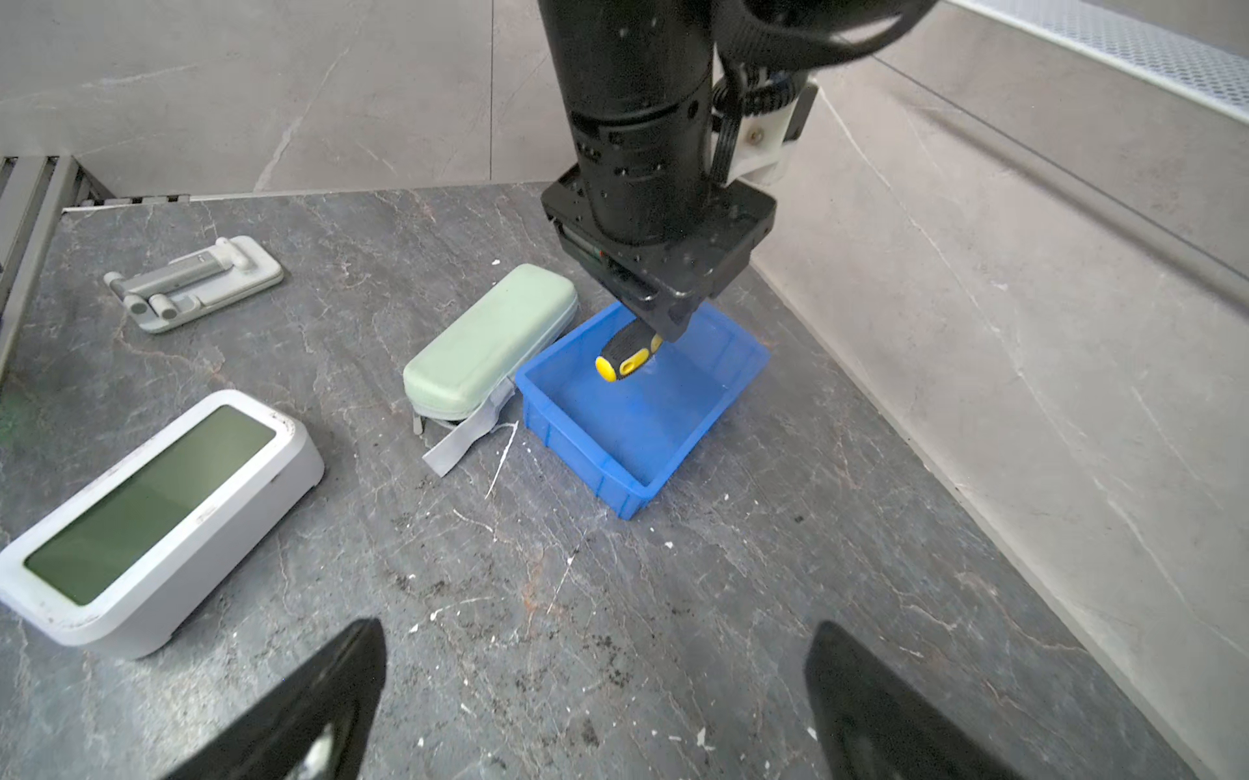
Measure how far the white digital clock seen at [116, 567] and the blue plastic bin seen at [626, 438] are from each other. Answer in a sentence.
It's about 31.2 centimetres.
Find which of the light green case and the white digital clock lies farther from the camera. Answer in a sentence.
The light green case is farther.
